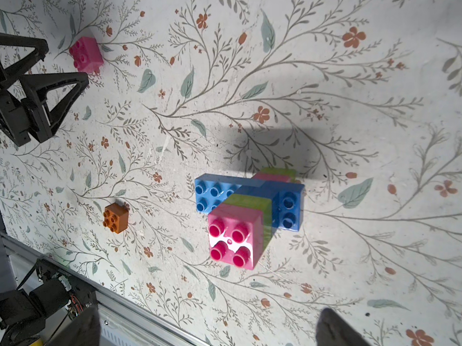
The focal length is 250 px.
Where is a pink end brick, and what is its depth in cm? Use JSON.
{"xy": [84, 51], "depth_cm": 32.1}
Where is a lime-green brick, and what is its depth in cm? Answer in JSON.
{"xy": [257, 203], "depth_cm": 17.9}
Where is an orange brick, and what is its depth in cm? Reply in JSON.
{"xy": [114, 212], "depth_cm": 38.2}
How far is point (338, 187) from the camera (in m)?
0.23
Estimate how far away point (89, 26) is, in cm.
33.1
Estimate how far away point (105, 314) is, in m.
0.51
